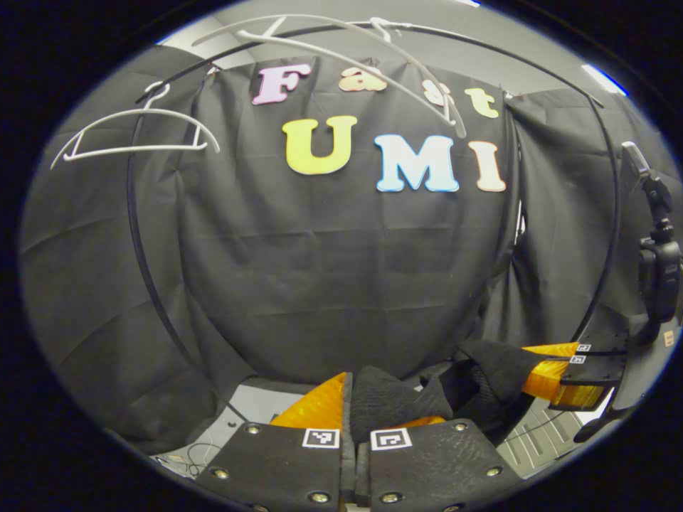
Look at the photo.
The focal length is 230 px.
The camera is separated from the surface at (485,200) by 37.4 in.
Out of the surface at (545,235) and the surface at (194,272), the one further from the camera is the surface at (194,272).
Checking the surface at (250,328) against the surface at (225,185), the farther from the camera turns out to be the surface at (250,328).
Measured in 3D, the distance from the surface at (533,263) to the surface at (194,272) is 63.0 in.
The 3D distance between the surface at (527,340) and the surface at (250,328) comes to 55.7 in.
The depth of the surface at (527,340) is 30.2 in.
